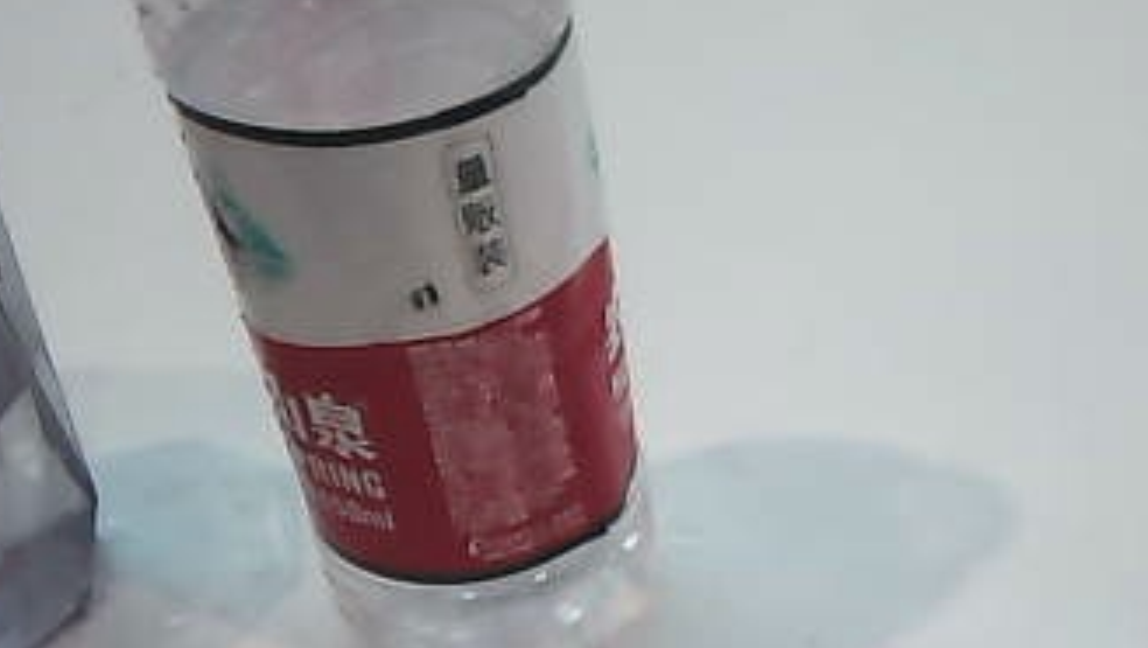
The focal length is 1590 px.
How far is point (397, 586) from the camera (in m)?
0.28
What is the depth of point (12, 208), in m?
0.47
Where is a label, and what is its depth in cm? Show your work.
Location: (425, 267)
Endpoints: (260, 358), (614, 289)
Size in the image = sqrt((614 - 260)**2 + (358 - 289)**2) = 361 px
Physical size ~ 5.8 cm
Depth = focal length * physical size / size in the image = 1590 * 5.8 / 361 = 25.5 cm
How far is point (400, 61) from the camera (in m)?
0.22
